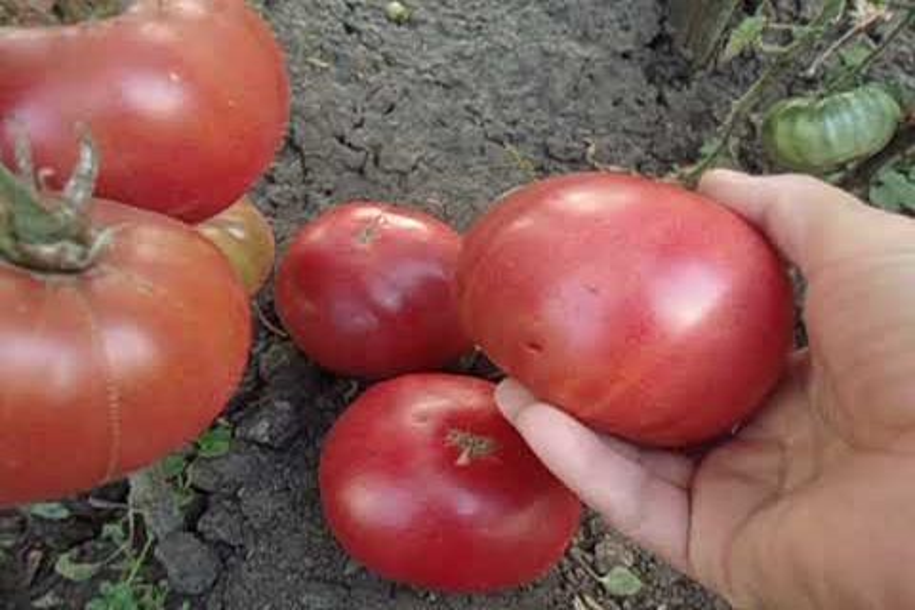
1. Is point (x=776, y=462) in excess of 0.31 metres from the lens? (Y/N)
Y
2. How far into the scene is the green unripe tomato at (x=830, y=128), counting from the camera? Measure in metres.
0.779 metres
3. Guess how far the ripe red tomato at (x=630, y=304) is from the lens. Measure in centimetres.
57.7 centimetres
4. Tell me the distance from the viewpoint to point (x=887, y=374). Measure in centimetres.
57.8 centimetres
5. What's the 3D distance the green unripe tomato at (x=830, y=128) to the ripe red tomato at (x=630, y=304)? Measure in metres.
0.237 metres
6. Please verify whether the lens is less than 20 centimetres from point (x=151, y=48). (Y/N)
N
